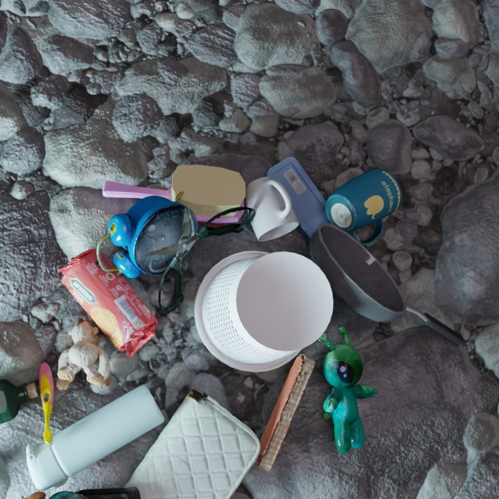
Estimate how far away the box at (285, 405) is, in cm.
98.4
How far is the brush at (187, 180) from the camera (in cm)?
101.3
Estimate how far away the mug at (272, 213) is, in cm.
101.5
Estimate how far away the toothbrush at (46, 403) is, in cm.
94.0
